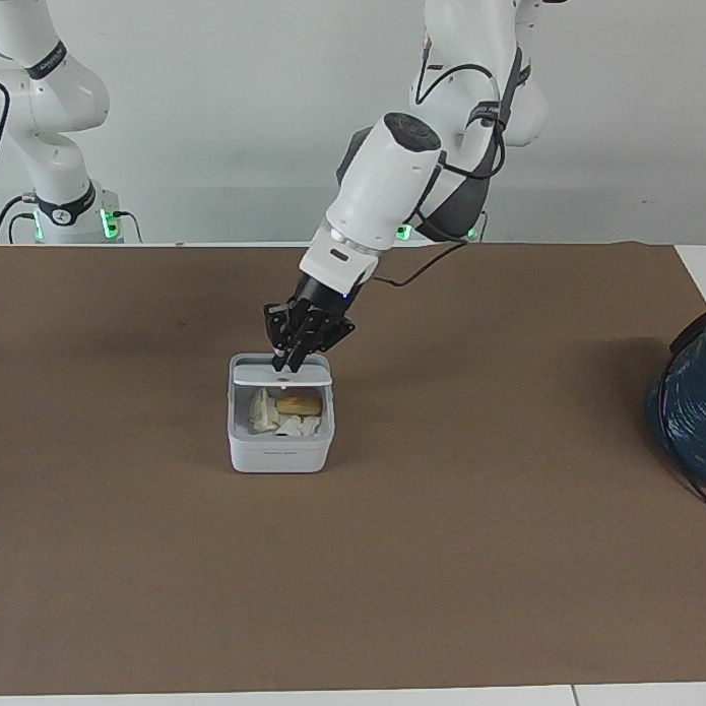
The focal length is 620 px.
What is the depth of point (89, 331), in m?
1.10
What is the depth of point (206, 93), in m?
1.66
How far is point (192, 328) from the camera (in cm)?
111.6
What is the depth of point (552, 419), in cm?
101.5
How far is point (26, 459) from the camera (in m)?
0.96
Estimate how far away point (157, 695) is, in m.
0.78
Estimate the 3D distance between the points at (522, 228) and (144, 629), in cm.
184.2
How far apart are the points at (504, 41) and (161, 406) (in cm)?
69.9
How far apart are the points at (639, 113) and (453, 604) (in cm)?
160.5
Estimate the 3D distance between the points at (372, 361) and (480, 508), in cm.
30.2
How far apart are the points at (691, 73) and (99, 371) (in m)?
1.74
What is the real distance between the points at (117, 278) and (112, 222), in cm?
26.8
